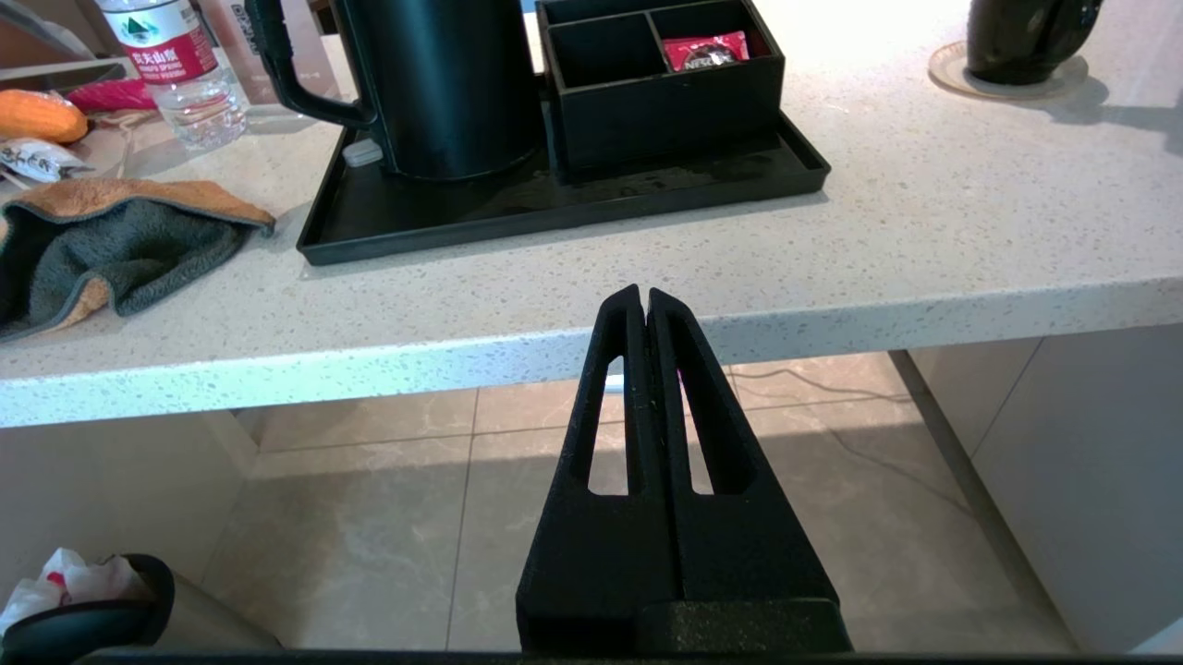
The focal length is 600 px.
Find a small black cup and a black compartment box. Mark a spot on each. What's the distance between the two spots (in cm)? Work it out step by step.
Small black cup: at (1029, 33), depth ≈ 46.2 cm
Black compartment box: at (642, 109), depth ≈ 43.5 cm
Offset across the image ≈ 31.1 cm
Depth offset = 46.2 - 43.5 = 2.7 cm
Straight-line distance = √(offset across the image² + depth offset²) = √(31.1² + 2.7²) = 31.2 cm
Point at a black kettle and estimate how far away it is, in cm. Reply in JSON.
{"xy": [445, 107], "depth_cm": 42.3}
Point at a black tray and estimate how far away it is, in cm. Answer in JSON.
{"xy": [380, 213], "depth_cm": 43.5}
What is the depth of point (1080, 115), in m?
0.453
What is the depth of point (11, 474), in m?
0.857
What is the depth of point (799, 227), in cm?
38.8
